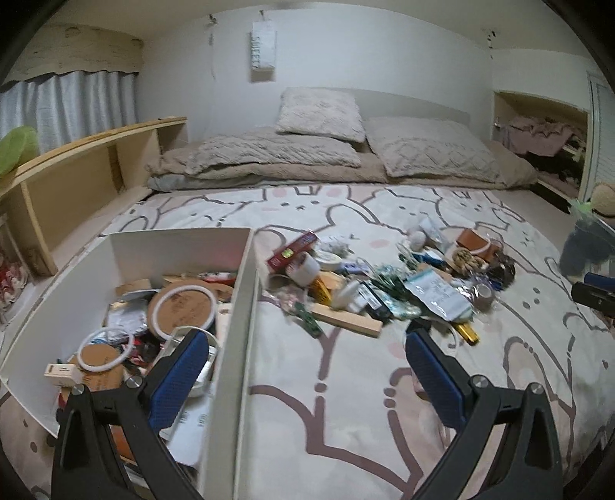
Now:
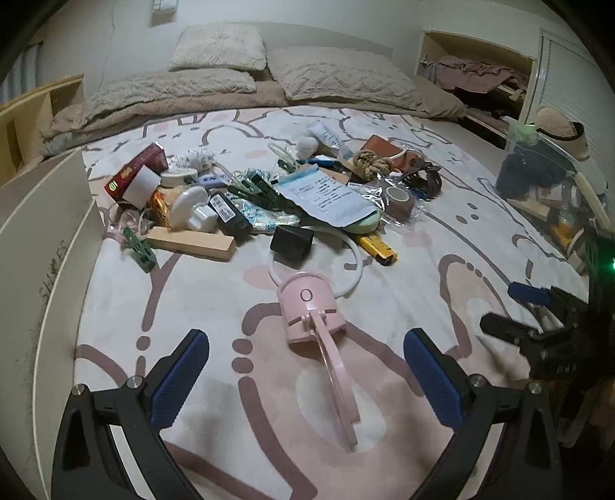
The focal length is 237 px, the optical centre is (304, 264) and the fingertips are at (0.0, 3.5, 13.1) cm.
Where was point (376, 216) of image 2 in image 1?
[470, 311]
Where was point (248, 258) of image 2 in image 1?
[389, 336]
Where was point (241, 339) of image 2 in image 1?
[389, 388]
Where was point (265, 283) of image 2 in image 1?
[401, 354]
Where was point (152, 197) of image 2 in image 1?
[314, 280]
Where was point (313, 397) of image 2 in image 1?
[428, 423]
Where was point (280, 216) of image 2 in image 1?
[408, 307]
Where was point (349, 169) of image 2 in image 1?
[451, 266]
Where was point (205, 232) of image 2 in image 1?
[358, 314]
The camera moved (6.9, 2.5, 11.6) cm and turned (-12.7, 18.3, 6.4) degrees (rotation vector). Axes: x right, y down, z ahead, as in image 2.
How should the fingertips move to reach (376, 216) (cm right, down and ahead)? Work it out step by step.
Match in image 1: (470, 311)
Lens distortion: too large to triangulate
Depth ≈ 23.0 cm
Right of the camera ≈ 7.3 cm
Down from the camera ≈ -4.8 cm
Offset = (right, down, depth) - fingertips = (7.3, -4.8, 23.0) - (0.0, 3.5, 13.1) = (7.3, -8.3, 9.9) cm
Would the fingertips close on that exact spot? no
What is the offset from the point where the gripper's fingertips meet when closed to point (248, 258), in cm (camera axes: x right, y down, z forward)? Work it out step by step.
Match in image 1: (389, 336)
Lens distortion: too large to triangulate
Depth ≈ 20.2 cm
Right of the camera = (x - centre x) * depth / focal length = (248 - 304) * 20.2 / 237 = -4.8 cm
Down from the camera = (y - centre y) * depth / focal length = (258 - 264) * 20.2 / 237 = -0.5 cm
Offset = (right, down, depth) - fingertips = (-4.8, -0.5, 20.2) - (0.0, 3.5, 13.1) = (-4.8, -4.0, 7.1) cm
Would the fingertips close on that exact spot? no
